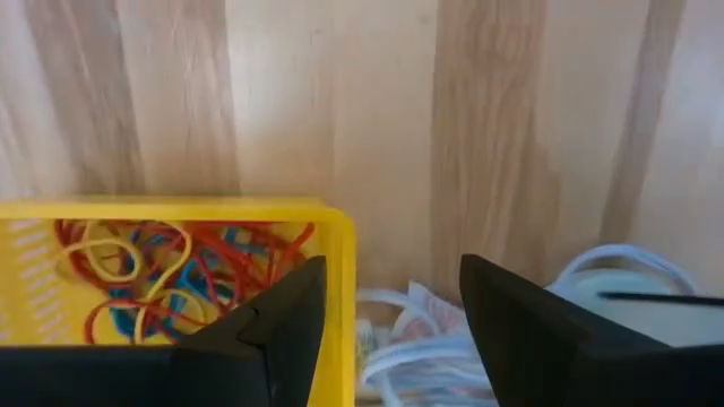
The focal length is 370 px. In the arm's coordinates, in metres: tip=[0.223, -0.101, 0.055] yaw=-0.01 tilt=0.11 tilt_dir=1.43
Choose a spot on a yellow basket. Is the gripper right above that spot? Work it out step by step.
Yellow basket: pixel (46, 304)
Going straight down, the gripper lands at: (384, 212)
Error right in the picture ≈ -0.155 m
Error up in the picture ≈ -0.038 m
Picture right, in the arm's axes = (cos(yaw), sin(yaw)) = (cos(-0.01), sin(-0.01)) = (1.000, -0.010)
Picture up, in the arm's axes = (-sin(yaw), cos(yaw)) = (0.010, 1.000)
Move = error right × picture right + error up × picture up = -0.155 × (1.000, -0.010) + (-0.038) × (0.010, 1.000) = (-0.155, -0.036) m
New position = tip + move = (0.223, -0.101) + (-0.155, -0.036) = (0.068, -0.137) m
Length of the move = √((-0.155)² + (-0.036)²) = 0.159 m
Lined up (within 0.02 m)? 0.159 ≥ 0.02, so no
